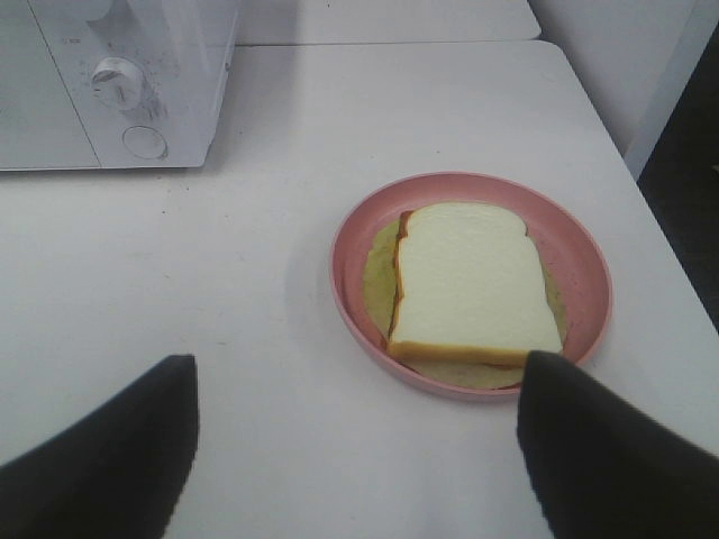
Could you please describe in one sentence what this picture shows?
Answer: A slice of white bread or a sandwich sits on a round pink plate on a white surface, with a grey appliance with a knob behind it and two dark gripper fingers in the foreground.
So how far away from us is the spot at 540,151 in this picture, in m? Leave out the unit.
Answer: 0.560
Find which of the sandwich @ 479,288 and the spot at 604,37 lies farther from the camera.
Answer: spot at 604,37
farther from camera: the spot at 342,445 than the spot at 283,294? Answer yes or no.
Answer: no
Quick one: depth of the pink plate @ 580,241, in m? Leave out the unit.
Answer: 0.446
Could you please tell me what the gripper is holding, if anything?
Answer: Nothing; it's empty.
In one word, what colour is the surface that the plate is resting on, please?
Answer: White
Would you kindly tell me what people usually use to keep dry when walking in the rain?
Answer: An umbrella or raincoat
